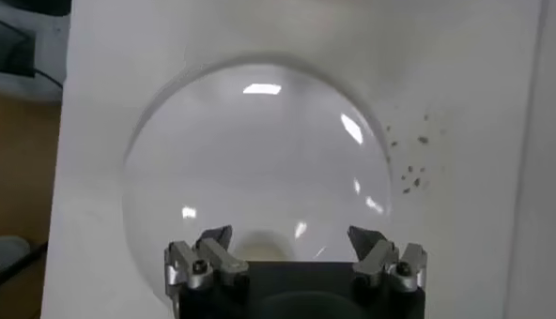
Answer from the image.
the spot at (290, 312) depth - 127mm
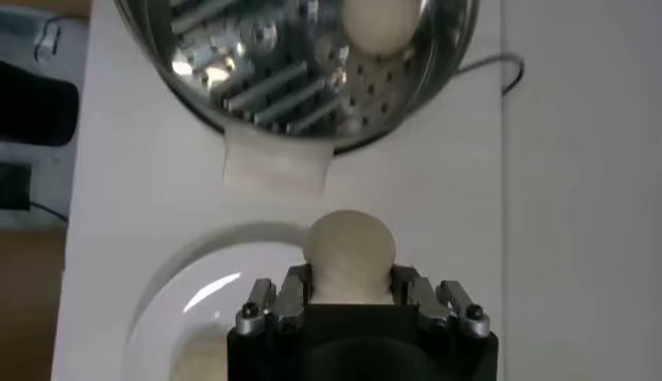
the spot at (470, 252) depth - 494mm
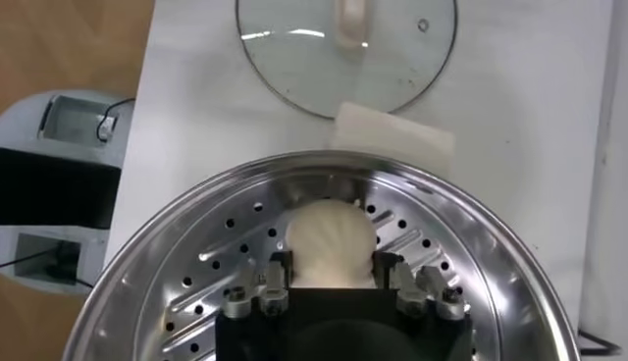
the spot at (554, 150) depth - 415mm
